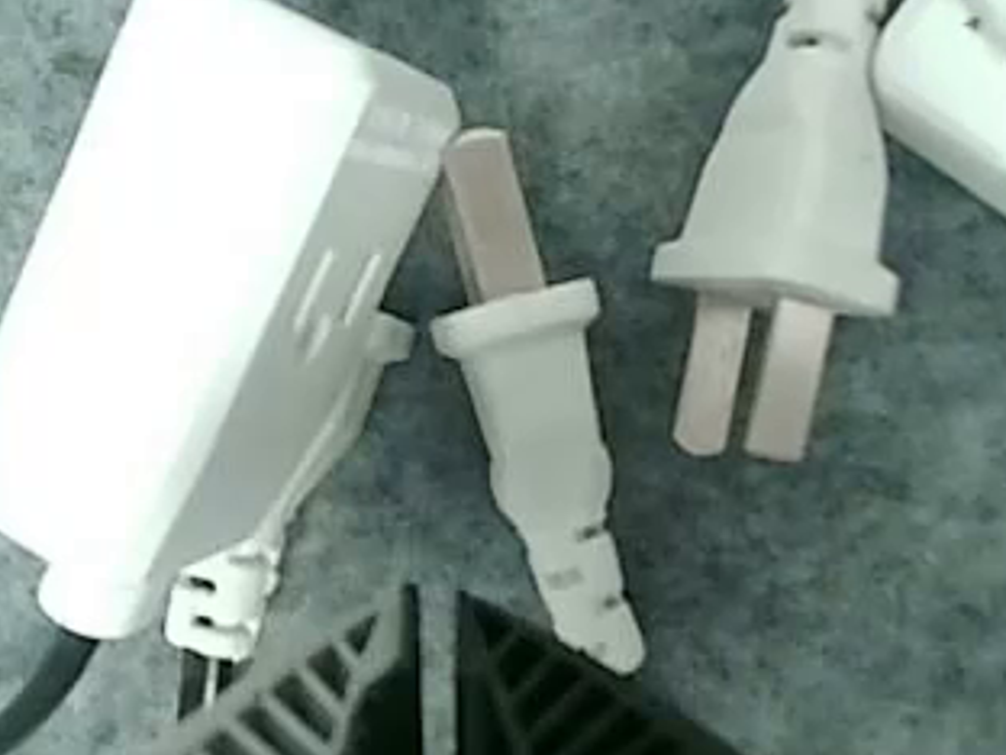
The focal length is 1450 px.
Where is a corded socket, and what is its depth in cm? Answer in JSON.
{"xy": [249, 175], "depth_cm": 11.4}
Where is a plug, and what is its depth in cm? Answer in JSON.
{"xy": [788, 208], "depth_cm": 13.1}
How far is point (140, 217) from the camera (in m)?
0.116
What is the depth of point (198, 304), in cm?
11.6
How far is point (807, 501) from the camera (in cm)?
14.7
